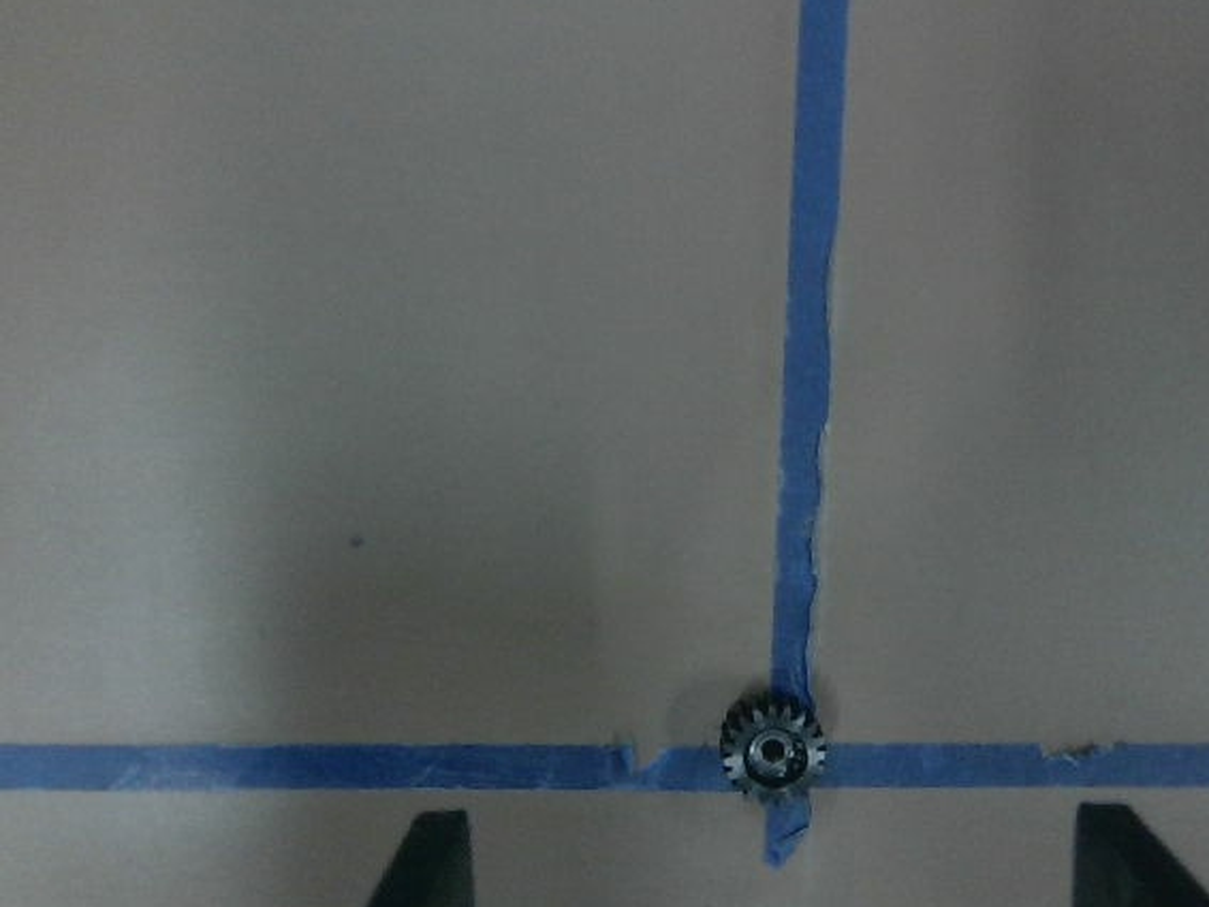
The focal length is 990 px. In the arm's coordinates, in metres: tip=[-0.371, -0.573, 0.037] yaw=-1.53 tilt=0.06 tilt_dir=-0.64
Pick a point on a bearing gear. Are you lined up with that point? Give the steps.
Bearing gear: pixel (772, 735)
Spot straight below the gripper: (743, 735)
Error right in the picture ≈ 0.006 m
Error up in the picture ≈ 0.000 m
Picture right, in the arm's axes = (cos(yaw), sin(yaw)) = (cos(-1.53), sin(-1.53)) = (0.041, -0.999)
Picture up, in the arm's axes = (-sin(yaw), cos(yaw)) = (0.999, 0.041)
Move = error right × picture right + error up × picture up = 0.006 × (0.041, -0.999) + 0.000 × (0.999, 0.041) = (0.000, -0.006) m
Goal = tip + move = (-0.371, -0.573) + (0.000, -0.006) = (-0.371, -0.579) m
Length of the move = √(0.000² + (-0.006)²) = 0.006 m
Lined up (within 0.02 m)? 0.006 < 0.02, so yes
